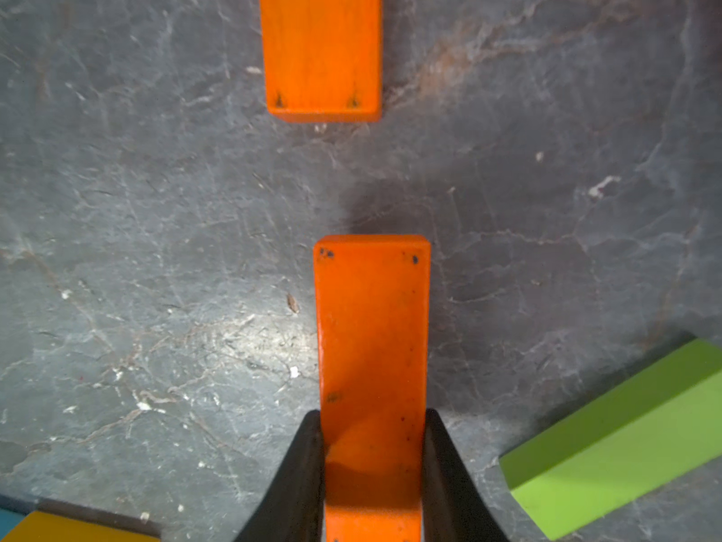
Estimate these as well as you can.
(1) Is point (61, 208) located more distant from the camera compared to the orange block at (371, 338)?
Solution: Yes.
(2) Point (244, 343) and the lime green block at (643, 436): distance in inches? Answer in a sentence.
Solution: That's roughly 5.2 inches.
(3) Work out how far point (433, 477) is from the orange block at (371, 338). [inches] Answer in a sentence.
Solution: It's about 1.4 inches.
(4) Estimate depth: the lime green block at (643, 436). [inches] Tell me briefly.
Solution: Looks like 3.6 inches.
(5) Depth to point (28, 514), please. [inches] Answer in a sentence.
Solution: It's roughly 5.7 inches from the lens.
